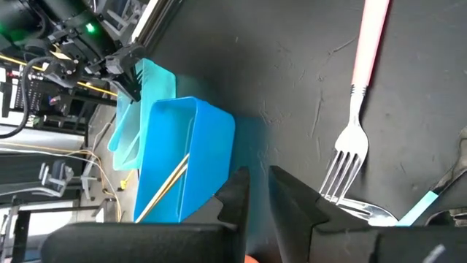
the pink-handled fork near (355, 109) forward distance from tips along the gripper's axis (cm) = 9.0
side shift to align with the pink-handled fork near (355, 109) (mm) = 87 right
